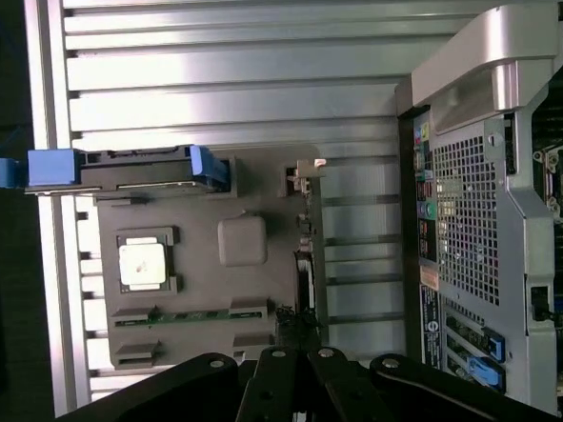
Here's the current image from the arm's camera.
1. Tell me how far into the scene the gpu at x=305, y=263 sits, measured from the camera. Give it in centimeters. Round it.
Somewhere near 30 cm.
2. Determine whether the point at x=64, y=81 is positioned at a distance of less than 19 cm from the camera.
no
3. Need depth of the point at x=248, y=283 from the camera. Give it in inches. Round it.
Somewhere near 15 in.
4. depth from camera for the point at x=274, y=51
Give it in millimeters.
Roughly 368 mm from the viewpoint.
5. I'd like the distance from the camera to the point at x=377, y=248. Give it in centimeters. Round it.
It's 38 cm away.
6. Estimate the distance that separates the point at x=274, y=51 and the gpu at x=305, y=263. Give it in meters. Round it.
0.21 m
